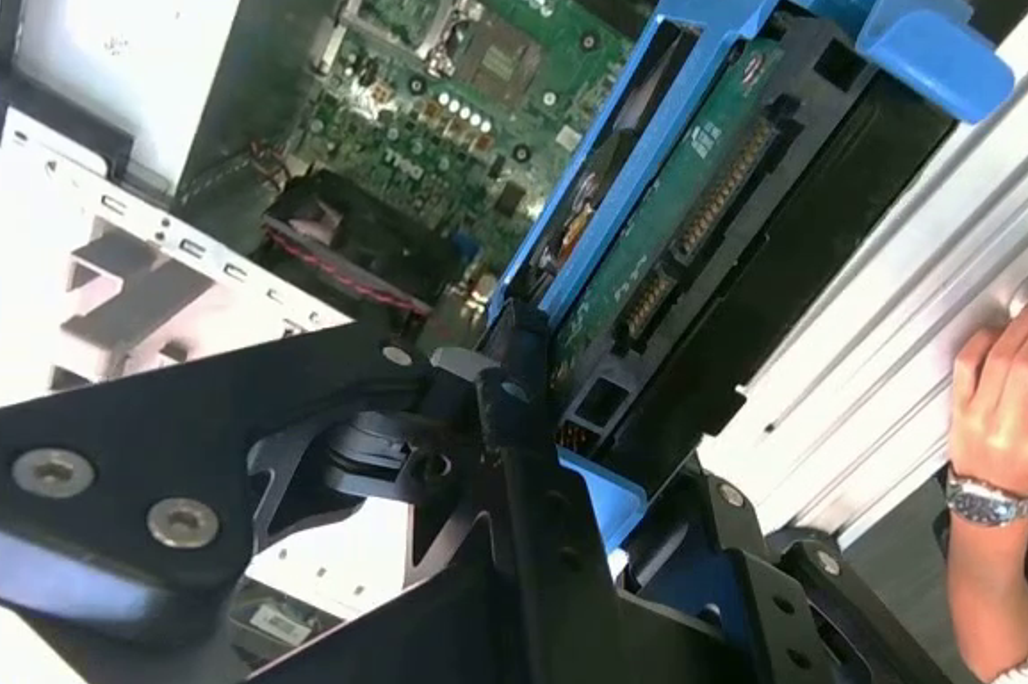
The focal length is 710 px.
Is the square chip at (501, 57) small enough across to fit a 3 inches opening? True or false? true
